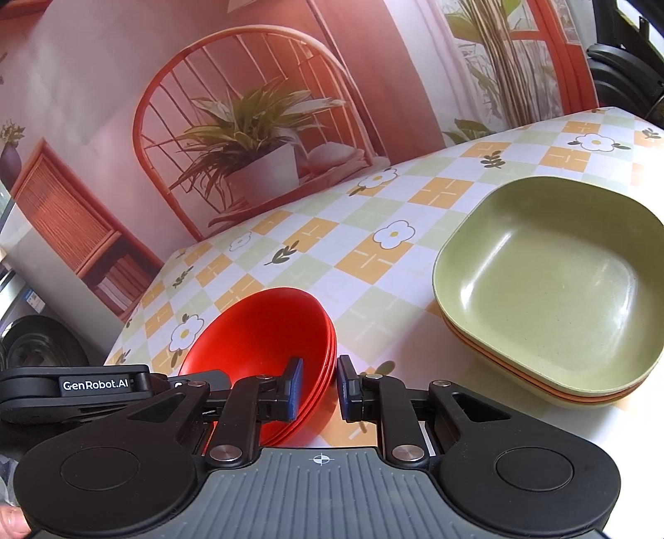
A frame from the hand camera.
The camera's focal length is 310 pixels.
Operator: Estimate depth: point (x=293, y=458).
A: 0.086 metres
B: 0.057 metres
Robot: B: 0.057 metres
Operator: Estimate depth: point (x=339, y=99).
A: 0.045 metres
B: 0.098 metres
C: 0.210 metres
D: 0.452 metres
Robot: D: 0.452 metres
Operator: Estimate depth: point (x=543, y=389).
A: 0.214 metres
B: 0.103 metres
Robot: B: 0.103 metres
Operator: Estimate depth: point (x=255, y=329).
A: 0.205 metres
B: 0.145 metres
C: 0.291 metres
D: 0.102 metres
Robot: A: 0.205 metres
Operator: Estimate depth: point (x=132, y=242).
A: 0.924 metres
B: 0.609 metres
Robot: B: 0.609 metres
